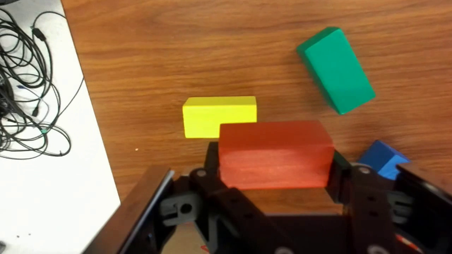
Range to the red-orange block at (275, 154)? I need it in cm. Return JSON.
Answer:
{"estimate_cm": 13.6}
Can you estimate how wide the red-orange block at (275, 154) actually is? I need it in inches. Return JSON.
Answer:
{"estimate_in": 1.5}
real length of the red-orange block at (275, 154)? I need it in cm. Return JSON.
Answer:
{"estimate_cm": 6.1}
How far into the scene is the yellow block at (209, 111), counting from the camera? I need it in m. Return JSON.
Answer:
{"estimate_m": 0.206}
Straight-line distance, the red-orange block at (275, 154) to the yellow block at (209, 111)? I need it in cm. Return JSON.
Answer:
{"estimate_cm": 8.5}
